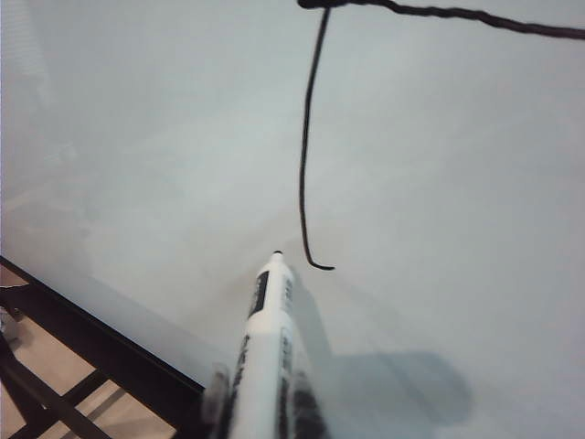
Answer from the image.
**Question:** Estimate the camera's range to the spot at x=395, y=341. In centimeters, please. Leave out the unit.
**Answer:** 19.6

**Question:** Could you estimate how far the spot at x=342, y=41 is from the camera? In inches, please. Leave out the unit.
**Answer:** 5.7

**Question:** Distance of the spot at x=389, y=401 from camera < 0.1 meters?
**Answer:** no

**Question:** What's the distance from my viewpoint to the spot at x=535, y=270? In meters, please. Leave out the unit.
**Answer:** 0.142

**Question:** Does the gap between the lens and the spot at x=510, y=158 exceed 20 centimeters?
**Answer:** no

